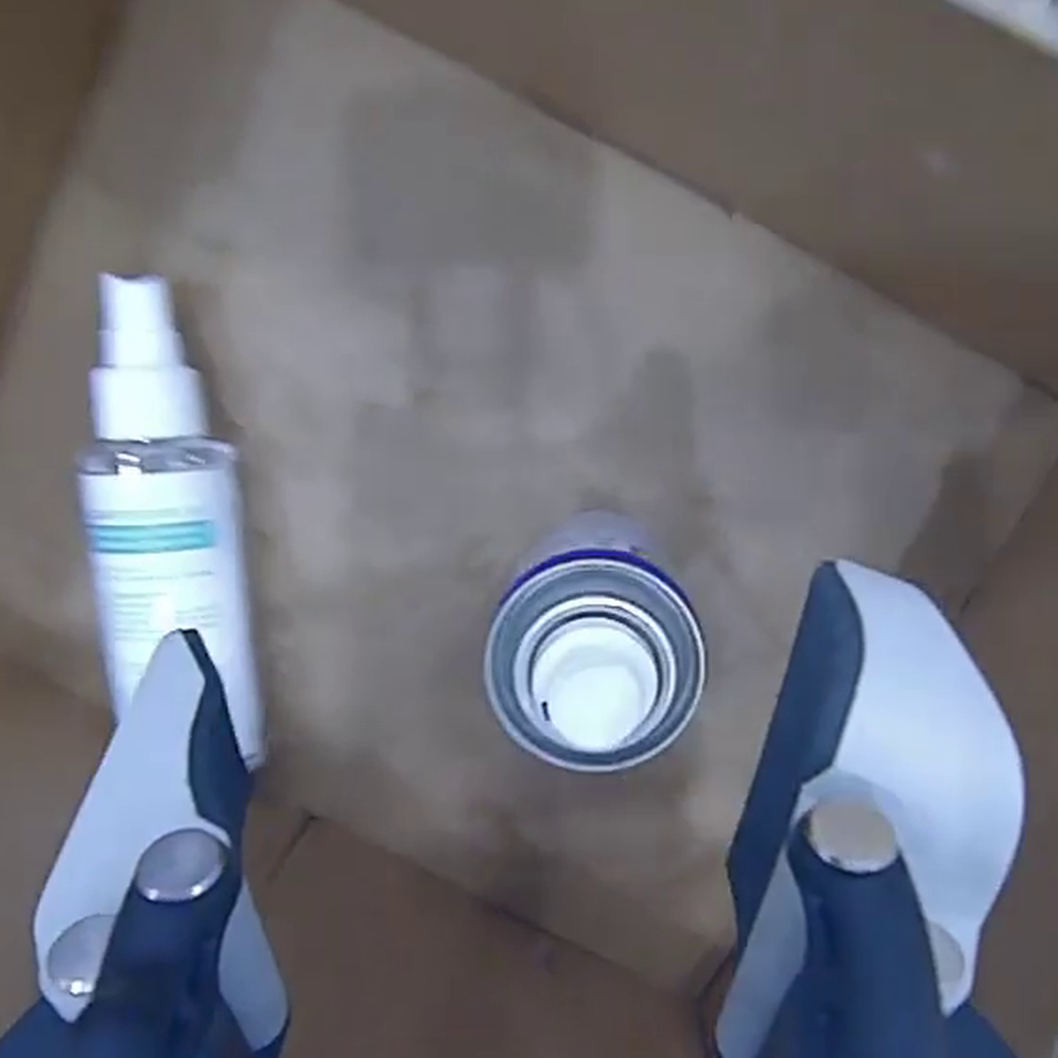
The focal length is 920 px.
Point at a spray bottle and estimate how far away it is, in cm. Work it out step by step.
Location: (160, 492)
Edges: (85, 529), (240, 514)
Size in the image = sqrt((240 - 85)^2 + (529 - 514)^2) = 156 px
Physical size: about 4.0 cm
Depth = focal length * physical size / size in the image = 920 * 4.0 / 156 = 23.6 cm
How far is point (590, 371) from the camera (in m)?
0.261
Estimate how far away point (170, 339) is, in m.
0.249
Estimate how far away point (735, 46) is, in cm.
15.3
